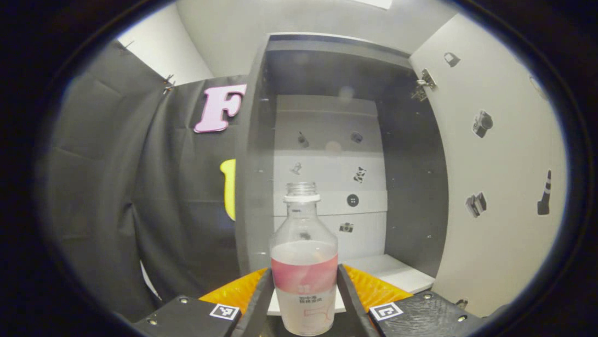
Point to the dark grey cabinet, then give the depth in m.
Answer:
[254,200], 0.270 m

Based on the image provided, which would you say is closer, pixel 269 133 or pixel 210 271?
pixel 269 133

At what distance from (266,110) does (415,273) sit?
1.950ft

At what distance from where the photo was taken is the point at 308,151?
1.876 ft

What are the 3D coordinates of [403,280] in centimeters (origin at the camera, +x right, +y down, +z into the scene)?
(25.2, 30.1, 28.3)

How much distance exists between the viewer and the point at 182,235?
62.9 cm

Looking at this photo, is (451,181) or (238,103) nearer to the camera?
(451,181)

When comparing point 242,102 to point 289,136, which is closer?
point 242,102

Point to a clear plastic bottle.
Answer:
[305, 265]

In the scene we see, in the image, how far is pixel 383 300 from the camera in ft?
0.214

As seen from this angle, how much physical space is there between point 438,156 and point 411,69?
27.9cm

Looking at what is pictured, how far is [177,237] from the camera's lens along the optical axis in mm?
620

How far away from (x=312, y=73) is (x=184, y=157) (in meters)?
0.717

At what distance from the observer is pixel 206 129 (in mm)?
802

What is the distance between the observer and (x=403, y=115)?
427 mm

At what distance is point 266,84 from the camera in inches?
14.03

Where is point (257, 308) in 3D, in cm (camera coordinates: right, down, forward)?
(-2.7, 9.8, 7.3)

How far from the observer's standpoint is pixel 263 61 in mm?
292

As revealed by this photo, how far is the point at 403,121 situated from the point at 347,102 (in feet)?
0.850
